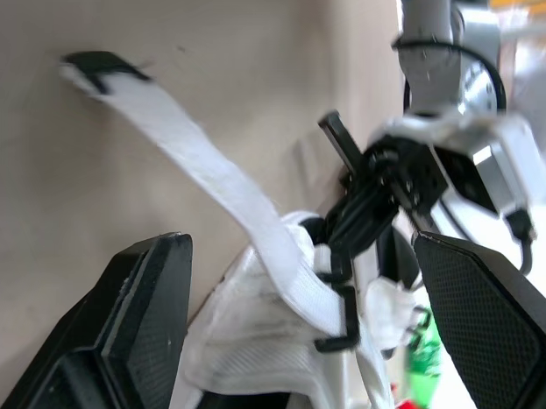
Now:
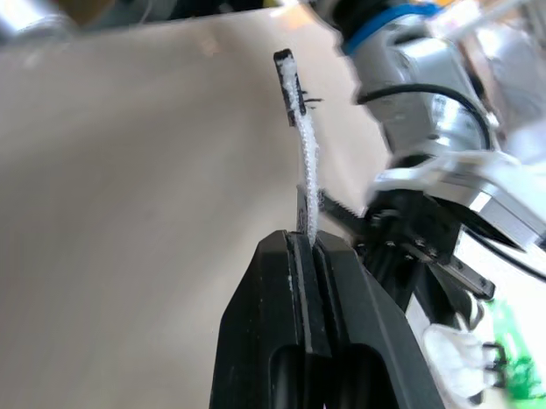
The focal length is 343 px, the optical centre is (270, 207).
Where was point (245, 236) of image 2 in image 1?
[259, 127]
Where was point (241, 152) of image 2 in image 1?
[280, 49]
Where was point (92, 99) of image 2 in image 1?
out of view
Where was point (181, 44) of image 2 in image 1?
out of view
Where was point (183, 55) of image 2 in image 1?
out of view
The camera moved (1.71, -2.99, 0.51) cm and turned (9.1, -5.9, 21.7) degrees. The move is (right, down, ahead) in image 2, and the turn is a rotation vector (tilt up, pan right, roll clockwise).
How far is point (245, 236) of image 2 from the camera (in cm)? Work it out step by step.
Same point in image 1: (259, 127)
Lens distortion: small
Without the rotation = (259, 127) rotated by (-9.1, 5.9, -21.7) degrees = (275, 185)
Parallax in y = 185 - 236 = -51 px
Pixels from centre = 185 - 207 = -22 px
Depth = (focal length · move down - pixels from centre · move ahead) / parallax = (343 · (-2.99) - (-22) · 0.51) / (-51) = (-1025.57 - (-11.22)) / (-51) = -1014.35 / (-51) = 19.9 cm
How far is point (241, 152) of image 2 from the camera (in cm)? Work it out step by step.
Same point in image 1: (280, 49)
Lens distortion: small
Without the rotation = (280, 49) rotated by (-9.1, 5.9, -21.7) degrees = (267, 110)
Parallax in y = 110 - 152 = -42 px
Pixels from centre = 110 - 207 = -97 px
Depth = (focal length · move down - pixels from centre · move ahead) / parallax = (343 · (-2.99) - (-97) · 0.51) / (-42) = (-1025.57 - (-49.47)) / (-42) = -976.1 / (-42) = 23.2 cm
